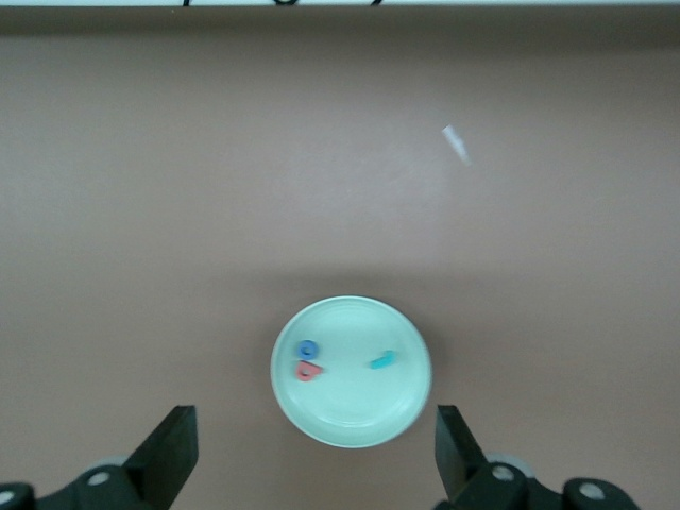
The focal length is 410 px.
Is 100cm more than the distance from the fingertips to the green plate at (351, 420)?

yes

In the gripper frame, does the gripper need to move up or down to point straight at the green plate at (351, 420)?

down

